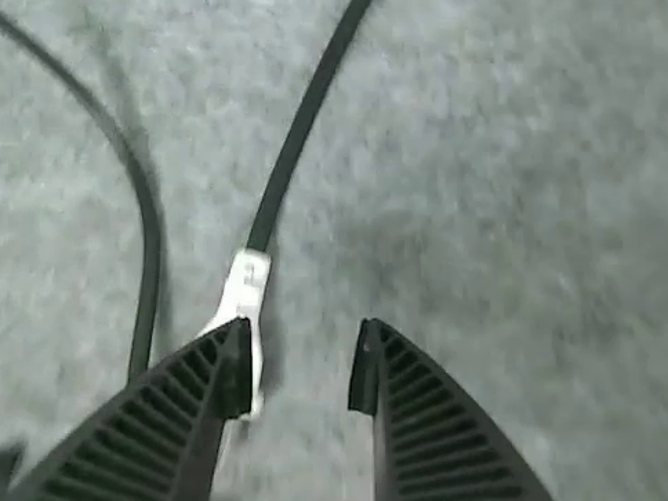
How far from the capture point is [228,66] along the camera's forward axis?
0.584 feet

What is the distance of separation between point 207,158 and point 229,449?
0.264 ft

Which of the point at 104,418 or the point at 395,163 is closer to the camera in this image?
the point at 104,418

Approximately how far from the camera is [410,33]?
0.178 metres

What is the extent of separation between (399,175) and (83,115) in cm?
9.4

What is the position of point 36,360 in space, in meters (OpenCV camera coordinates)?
(-0.084, 0.031, 0.173)

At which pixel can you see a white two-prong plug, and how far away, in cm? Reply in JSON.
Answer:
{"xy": [243, 302], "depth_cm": 16.9}

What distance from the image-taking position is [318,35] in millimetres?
178

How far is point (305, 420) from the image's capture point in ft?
0.546

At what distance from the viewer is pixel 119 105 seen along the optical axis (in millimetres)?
179

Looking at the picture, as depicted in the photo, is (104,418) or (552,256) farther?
(552,256)

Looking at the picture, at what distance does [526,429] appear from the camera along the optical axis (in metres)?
0.163

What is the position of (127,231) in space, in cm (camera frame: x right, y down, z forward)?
(-5.9, -0.6, 17.5)

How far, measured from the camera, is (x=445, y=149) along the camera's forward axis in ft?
0.569

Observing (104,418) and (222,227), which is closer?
(104,418)

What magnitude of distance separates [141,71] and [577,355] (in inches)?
5.67

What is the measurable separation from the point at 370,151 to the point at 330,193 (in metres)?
0.017

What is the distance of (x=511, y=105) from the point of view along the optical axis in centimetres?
17.4
